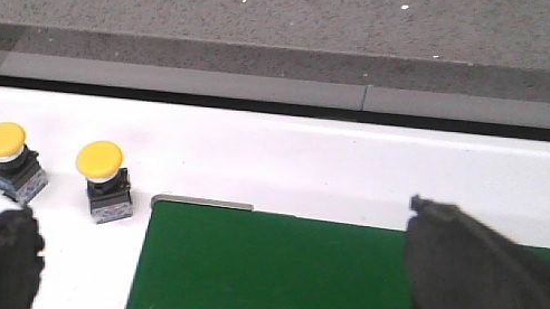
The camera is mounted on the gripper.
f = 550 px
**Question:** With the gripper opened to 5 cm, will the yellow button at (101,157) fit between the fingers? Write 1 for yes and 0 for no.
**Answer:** 1

